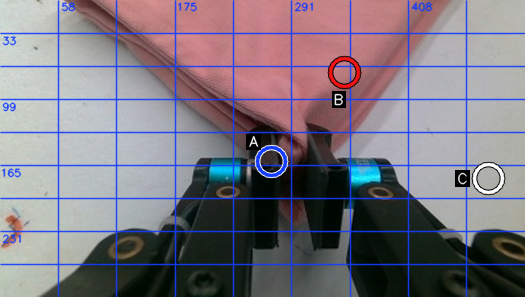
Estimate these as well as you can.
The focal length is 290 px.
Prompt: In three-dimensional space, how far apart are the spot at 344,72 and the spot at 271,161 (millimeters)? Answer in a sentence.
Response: Measured in 3D, the distance from the spot at 344,72 to the spot at 271,161 is 56 mm.

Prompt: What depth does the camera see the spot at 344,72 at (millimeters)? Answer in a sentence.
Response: From where the picture was taken, the spot at 344,72 is about 112 mm away.

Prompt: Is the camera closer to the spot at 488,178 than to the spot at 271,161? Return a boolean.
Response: False

